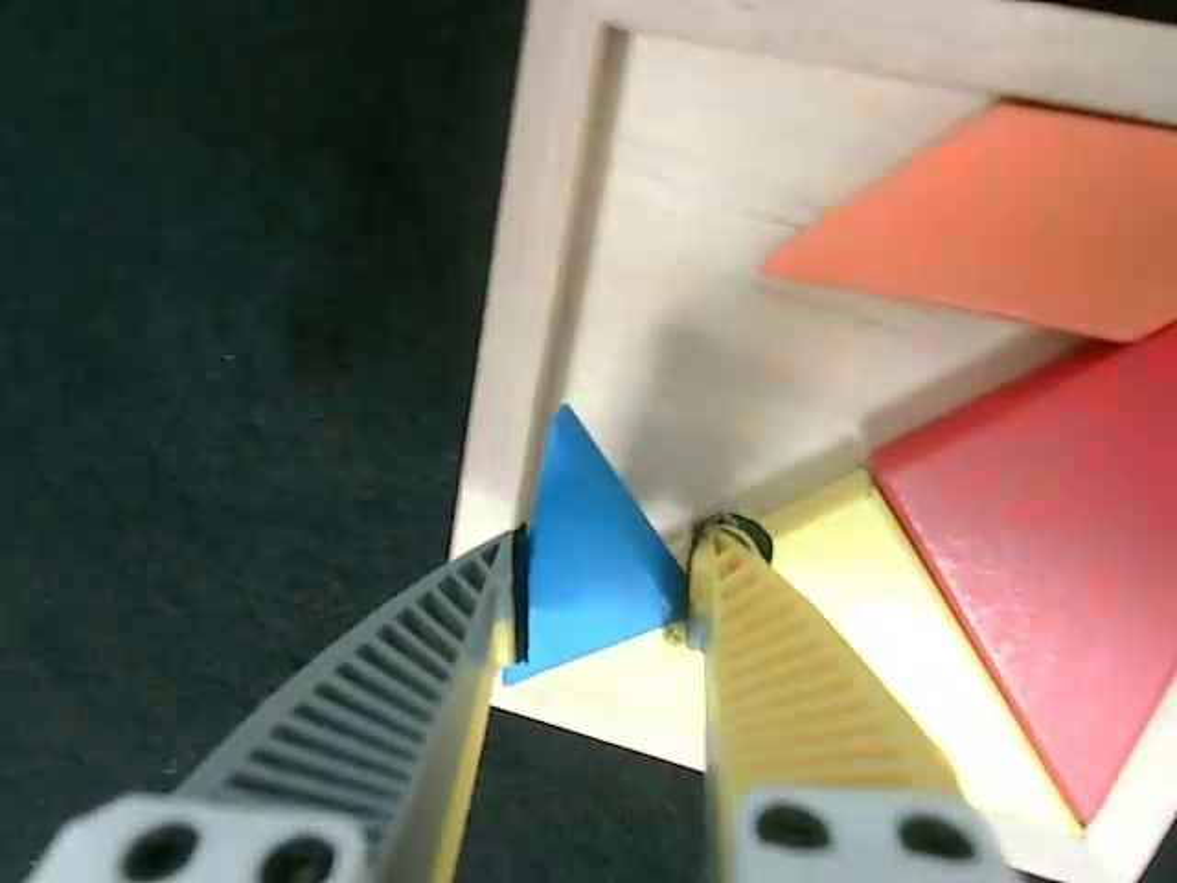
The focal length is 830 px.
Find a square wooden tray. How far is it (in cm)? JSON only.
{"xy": [552, 240], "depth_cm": 12.0}
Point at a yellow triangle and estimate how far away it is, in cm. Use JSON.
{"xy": [881, 580], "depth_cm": 12.4}
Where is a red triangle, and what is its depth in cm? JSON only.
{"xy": [1069, 532], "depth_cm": 11.5}
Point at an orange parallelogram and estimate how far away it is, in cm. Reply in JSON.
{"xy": [1003, 221], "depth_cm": 10.5}
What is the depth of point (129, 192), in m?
0.134
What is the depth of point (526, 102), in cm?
11.4
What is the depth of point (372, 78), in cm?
11.9
